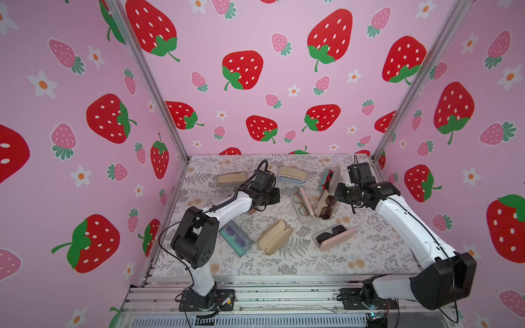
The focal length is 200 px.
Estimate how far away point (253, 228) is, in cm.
94.5
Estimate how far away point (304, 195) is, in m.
0.979
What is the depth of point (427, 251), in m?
0.430
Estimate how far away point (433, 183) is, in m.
0.833
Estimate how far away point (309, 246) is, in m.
0.887
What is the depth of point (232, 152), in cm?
124.3
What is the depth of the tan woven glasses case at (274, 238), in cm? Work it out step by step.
Physical size ≈ 9.4 cm
Edge pixels: (267, 230), (282, 245)
Size in pixels = sqrt((282 - 267)^2 + (245 - 230)^2) = 21 px
Distance from the camera = focal length * physical size / size in pixels = 200 * 9.4 / 21 = 89.5 cm
